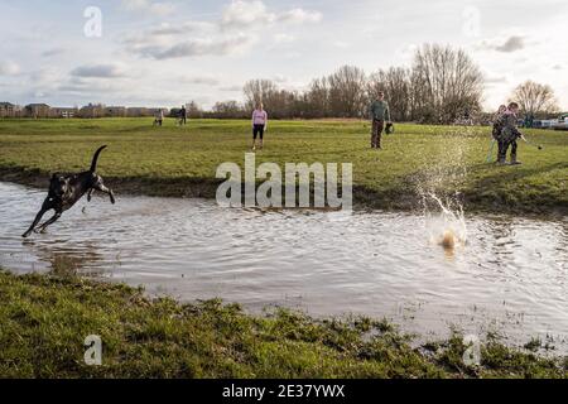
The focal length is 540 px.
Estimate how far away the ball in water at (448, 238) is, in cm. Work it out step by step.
Endpoints: (447, 230), (448, 249)
Physical span: about 37.0 cm
Span in the image = sqrt((448 - 447)^2 + (249 - 230)^2) = 19 px
Depth = focal length * physical span / span in the image = 540 * 37.0 / 19 = 1051.6 cm
